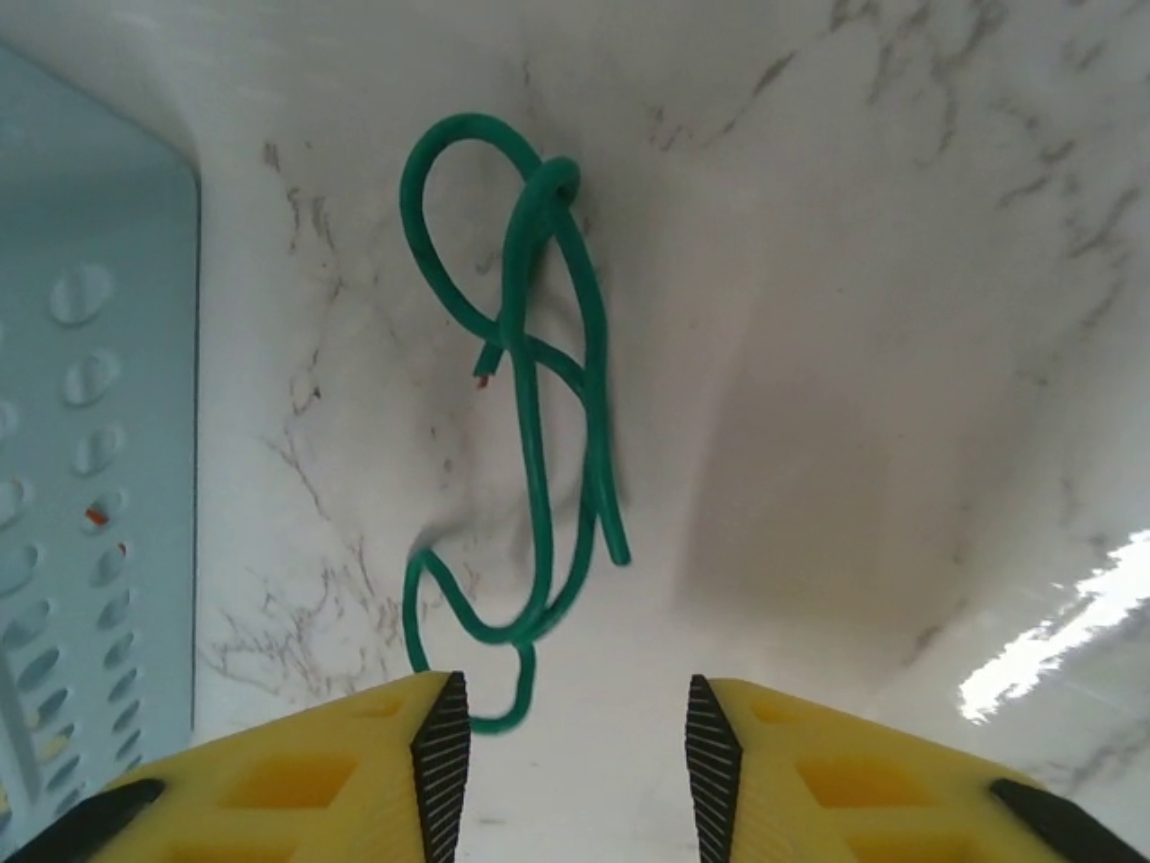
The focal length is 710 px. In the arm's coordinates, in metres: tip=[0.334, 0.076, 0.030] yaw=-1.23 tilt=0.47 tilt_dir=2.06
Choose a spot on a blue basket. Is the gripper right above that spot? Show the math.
Blue basket: at (97, 198)
Going straight down, the gripper lands at: (639, 608)
Offset right in the image: about -0.068 m
Offset up in the image: about 0.059 m
Image right, in the arm's axes = (cos(yaw), sin(yaw)) = (cos(-1.23), sin(-1.23)) = (0.334, -0.942)
Image up, in the arm's axes = (-sin(yaw), cos(yaw)) = (0.942, 0.334)
Move = offset right * image right + offset up * image up = -0.068 * (0.334, -0.942) + 0.059 * (0.942, 0.334) = (0.033, 0.084) m
Goal = tip + move = (0.334, 0.076) + (0.033, 0.084) = (0.367, 0.160) m
Length of the move = sqrt(0.033^2 + 0.084^2) = 0.090 m
Lined up (within 0.02 m)? 0.090 >= 0.02, so no
